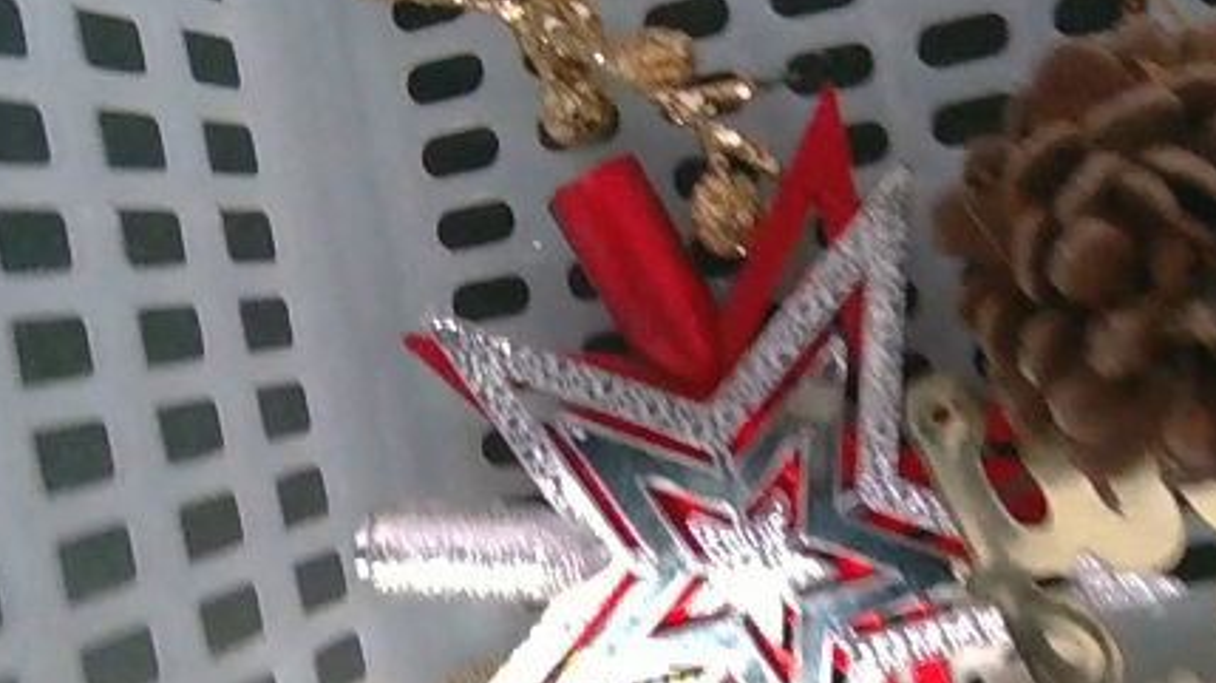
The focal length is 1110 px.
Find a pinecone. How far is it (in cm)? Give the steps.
Position in the image: (1189, 250)
Edges: (1180, 26), (1180, 483)
Span in the image = 483 - 26 = 457 px
Physical span: about 4.2 cm
Distance from the camera = focal length * physical span / span in the image = 1110 * 4.2 / 457 = 10.2 cm
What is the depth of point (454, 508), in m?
0.137
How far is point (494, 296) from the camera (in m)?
0.145
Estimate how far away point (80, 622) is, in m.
0.104
